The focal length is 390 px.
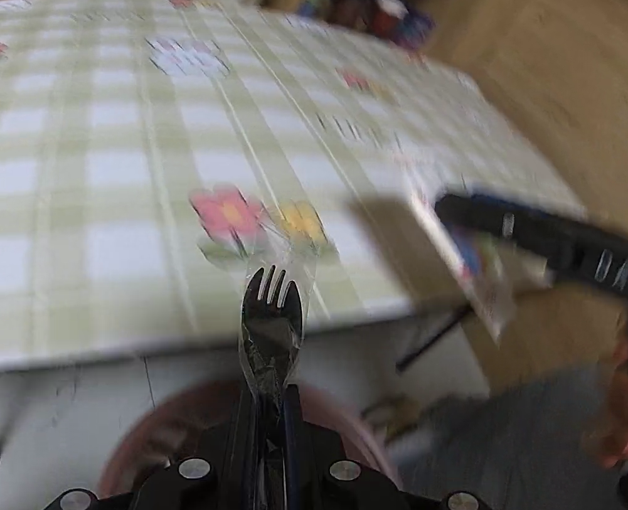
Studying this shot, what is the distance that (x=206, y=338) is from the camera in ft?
0.507

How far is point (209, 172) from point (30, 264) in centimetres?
11.8

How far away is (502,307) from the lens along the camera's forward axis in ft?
0.624

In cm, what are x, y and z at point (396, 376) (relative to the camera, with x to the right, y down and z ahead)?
(18.6, 26.2, 80.5)

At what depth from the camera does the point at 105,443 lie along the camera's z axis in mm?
486

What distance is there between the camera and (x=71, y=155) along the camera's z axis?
18.9cm

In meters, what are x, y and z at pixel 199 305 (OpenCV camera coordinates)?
(-0.050, 0.022, 0.163)

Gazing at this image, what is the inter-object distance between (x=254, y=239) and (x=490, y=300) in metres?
0.128

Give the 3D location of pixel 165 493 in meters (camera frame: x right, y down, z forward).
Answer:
(-0.027, 0.045, 0.059)

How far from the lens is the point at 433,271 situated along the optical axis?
250mm

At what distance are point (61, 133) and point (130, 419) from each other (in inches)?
19.62

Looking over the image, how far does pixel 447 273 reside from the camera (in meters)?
0.256

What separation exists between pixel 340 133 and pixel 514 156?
1.271ft

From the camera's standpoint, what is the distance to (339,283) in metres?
0.206

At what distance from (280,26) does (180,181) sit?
0.421m

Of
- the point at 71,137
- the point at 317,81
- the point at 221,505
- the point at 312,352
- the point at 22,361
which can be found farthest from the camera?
the point at 312,352

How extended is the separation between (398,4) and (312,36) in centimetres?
34.3

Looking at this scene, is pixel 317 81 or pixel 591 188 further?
pixel 591 188

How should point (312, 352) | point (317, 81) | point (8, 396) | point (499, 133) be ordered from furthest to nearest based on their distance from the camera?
point (312, 352) → point (499, 133) → point (8, 396) → point (317, 81)

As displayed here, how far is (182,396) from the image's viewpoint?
0.282 meters

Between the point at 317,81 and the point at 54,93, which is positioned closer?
the point at 54,93

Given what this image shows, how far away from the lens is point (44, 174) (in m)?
0.172

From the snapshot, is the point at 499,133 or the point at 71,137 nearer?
the point at 71,137
